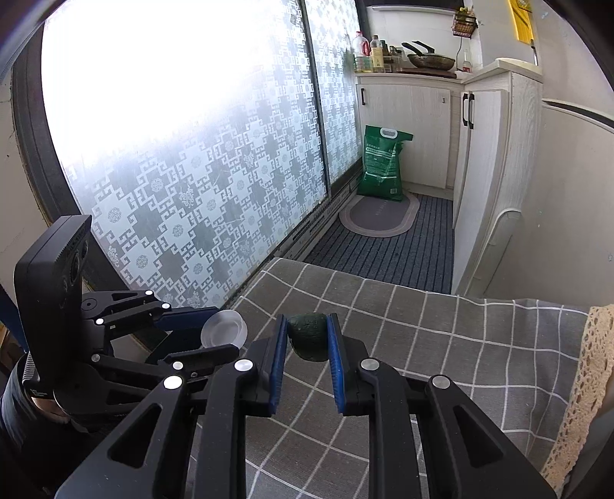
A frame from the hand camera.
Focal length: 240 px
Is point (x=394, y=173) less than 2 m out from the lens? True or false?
true

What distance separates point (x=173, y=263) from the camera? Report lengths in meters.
0.474 m or so.

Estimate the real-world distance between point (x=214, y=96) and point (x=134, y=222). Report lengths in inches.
Just about 13.5 in.

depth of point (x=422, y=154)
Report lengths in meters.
Looks like 1.113 m.

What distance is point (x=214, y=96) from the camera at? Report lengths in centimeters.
The camera is 43.0 cm from point (x=214, y=96).

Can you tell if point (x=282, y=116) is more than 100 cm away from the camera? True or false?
false

